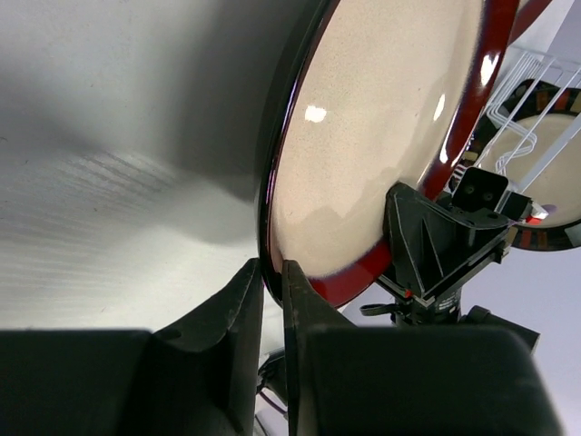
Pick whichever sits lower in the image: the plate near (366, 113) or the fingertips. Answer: the fingertips
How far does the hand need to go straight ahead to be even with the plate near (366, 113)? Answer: 6.9 centimetres
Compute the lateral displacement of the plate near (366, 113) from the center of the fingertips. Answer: 4.4 centimetres to the right
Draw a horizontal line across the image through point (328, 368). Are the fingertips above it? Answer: yes
